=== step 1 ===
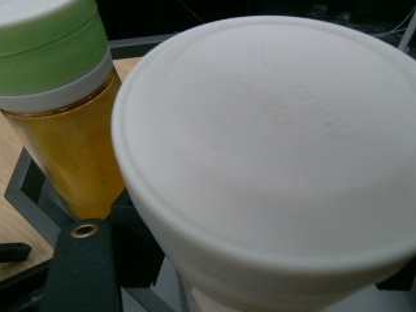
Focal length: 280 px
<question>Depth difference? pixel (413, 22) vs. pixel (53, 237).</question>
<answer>144.6 centimetres</answer>
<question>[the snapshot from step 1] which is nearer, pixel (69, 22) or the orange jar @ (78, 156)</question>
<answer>Pixel (69, 22)</answer>
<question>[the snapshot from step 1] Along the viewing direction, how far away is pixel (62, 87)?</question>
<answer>12.2 centimetres</answer>
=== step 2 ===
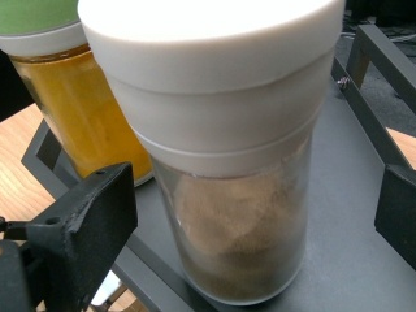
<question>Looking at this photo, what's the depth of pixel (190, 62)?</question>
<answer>5.1 centimetres</answer>
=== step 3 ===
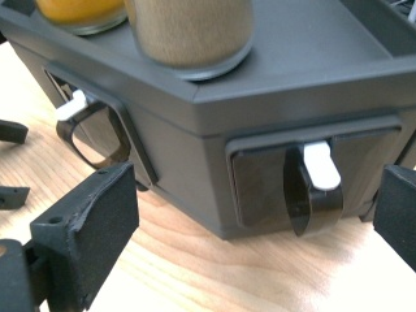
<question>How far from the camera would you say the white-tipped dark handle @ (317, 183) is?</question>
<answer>11.3 centimetres</answer>
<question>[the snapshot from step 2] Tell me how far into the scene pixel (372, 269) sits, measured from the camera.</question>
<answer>14.2 centimetres</answer>
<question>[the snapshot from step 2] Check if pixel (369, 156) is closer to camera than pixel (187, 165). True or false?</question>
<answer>False</answer>
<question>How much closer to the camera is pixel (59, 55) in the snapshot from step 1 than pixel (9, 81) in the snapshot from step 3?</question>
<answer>29.2 centimetres</answer>
